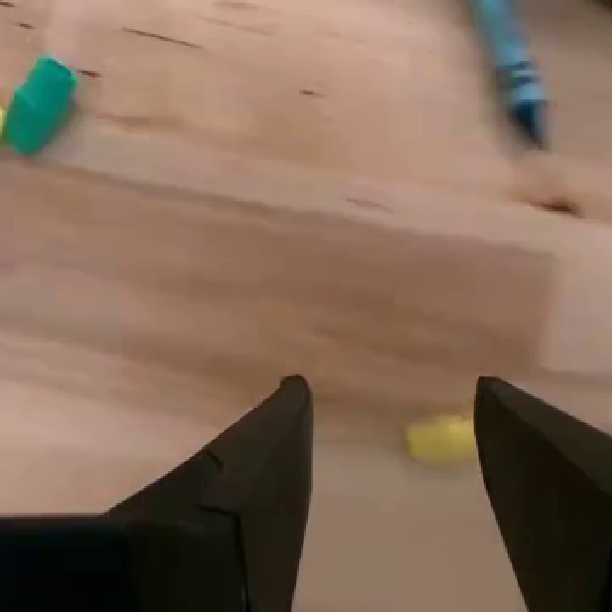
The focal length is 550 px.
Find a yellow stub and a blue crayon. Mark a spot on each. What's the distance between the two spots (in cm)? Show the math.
Yellow stub: pixel (439, 437), depth ≈ 16.4 cm
Blue crayon: pixel (507, 63), depth ≈ 15.4 cm
Difference in the image plane ≈ 10.9 cm
Depth difference = 16.4 − 15.4 = 1.0 cm
Straight-line distance = √(difference in the image plane² + depth difference²) = √(10.9² + 1.0²) = 10.9 cm
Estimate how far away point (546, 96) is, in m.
0.159
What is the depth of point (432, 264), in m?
0.160
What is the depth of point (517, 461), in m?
0.084
